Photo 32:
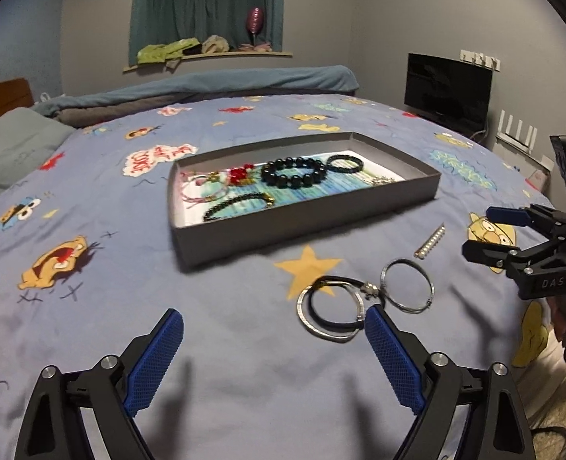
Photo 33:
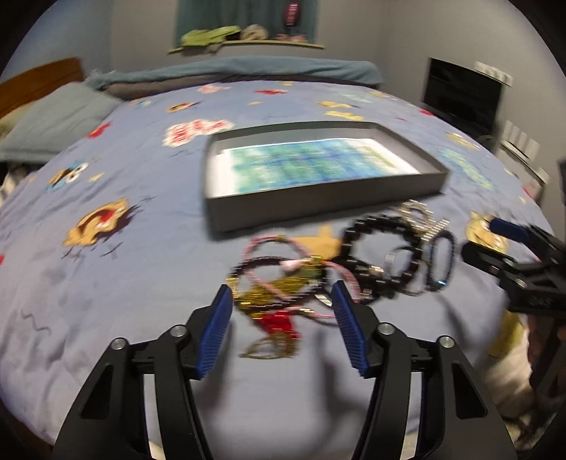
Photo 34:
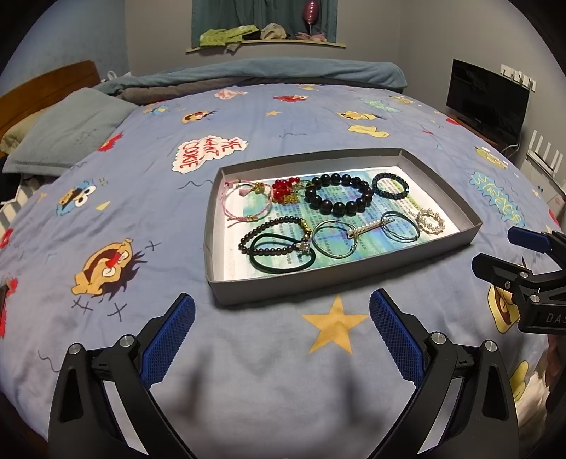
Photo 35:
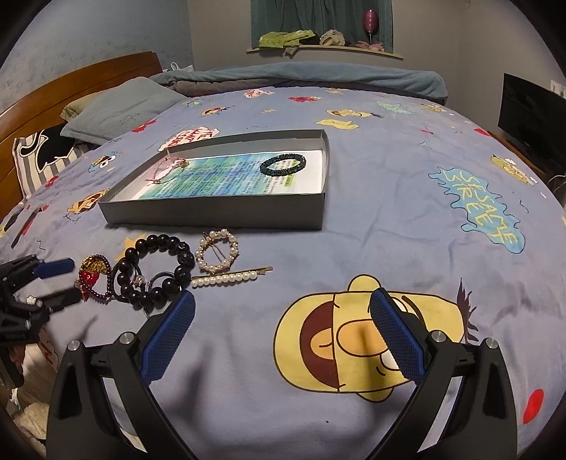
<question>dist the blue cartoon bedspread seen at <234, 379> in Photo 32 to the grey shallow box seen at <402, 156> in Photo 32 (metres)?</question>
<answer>about 0.331 m</answer>
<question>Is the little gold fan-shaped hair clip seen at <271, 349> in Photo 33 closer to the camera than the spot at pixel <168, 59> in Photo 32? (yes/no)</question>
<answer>yes</answer>
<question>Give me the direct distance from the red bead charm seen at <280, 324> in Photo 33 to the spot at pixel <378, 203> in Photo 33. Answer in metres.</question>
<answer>about 0.161 m</answer>
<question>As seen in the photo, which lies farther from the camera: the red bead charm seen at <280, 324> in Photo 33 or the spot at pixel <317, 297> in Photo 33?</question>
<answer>the spot at pixel <317, 297> in Photo 33</answer>
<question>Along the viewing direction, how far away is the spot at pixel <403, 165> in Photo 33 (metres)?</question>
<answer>about 0.291 m</answer>
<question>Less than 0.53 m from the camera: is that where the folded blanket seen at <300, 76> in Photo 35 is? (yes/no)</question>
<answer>no</answer>
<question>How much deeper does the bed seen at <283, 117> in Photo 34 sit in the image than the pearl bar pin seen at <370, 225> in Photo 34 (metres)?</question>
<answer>about 0.296 m</answer>
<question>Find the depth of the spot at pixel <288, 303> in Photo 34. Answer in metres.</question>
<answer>about 0.174 m</answer>
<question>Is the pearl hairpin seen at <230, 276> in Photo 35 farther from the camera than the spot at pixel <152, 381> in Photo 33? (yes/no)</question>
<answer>yes</answer>
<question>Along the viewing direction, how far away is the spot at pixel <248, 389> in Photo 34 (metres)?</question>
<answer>about 0.129 m</answer>
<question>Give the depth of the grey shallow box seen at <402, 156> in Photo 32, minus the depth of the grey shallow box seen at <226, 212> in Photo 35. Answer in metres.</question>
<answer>0.121 m</answer>
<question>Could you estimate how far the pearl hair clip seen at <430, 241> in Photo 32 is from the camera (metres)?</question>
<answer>about 0.207 m</answer>
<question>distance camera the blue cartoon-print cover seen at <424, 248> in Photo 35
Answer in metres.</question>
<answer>about 0.154 m</answer>
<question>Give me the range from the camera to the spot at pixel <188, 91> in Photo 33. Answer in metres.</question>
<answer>about 0.763 m</answer>
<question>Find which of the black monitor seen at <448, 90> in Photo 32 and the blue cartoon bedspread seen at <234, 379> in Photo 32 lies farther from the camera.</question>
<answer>the black monitor</answer>
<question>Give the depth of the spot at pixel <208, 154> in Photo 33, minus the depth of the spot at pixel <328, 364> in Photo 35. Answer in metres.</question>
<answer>0.140 m</answer>
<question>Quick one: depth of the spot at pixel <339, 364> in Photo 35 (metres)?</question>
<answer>about 0.113 m</answer>
